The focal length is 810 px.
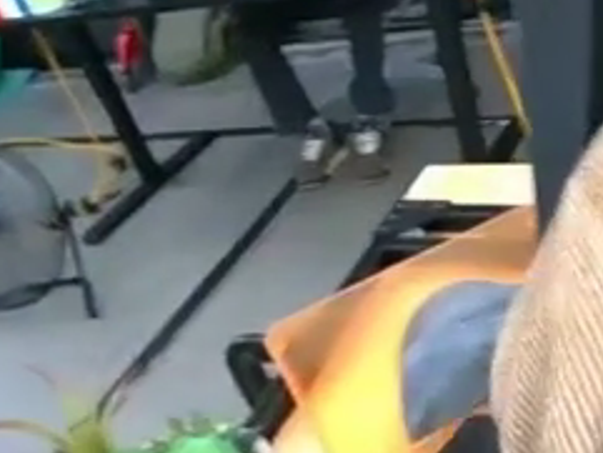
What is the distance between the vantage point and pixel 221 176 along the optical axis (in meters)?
3.179

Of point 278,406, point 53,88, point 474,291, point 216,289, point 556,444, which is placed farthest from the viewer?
point 53,88

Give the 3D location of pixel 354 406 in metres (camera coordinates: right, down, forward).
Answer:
(0.042, 0.141, 0.627)

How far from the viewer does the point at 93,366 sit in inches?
93.47

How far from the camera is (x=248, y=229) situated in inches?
108.86

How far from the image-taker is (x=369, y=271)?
2.476ft

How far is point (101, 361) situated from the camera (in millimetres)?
2385

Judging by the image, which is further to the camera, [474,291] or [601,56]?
[474,291]

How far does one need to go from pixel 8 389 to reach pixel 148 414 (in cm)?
52.0

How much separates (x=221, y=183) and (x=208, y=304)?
0.749 m

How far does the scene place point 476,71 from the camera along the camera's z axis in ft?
9.519

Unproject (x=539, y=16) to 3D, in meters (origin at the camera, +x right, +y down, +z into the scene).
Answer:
(0.032, -0.028, 0.109)

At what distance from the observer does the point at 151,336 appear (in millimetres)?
2406

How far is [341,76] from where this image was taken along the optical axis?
3335 millimetres

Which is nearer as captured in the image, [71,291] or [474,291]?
[474,291]

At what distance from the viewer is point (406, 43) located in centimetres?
349.6

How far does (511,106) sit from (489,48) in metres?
0.286

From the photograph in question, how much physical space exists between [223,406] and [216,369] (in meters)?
0.162

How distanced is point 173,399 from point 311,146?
1.186 meters

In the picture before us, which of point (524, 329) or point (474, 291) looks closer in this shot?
point (524, 329)

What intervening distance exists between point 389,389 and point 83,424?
0.873ft

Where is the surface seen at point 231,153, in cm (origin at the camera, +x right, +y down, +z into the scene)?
(-25.6, -27.4, 330.5)

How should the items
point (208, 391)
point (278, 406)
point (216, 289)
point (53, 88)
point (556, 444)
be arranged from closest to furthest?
point (556, 444), point (278, 406), point (208, 391), point (216, 289), point (53, 88)
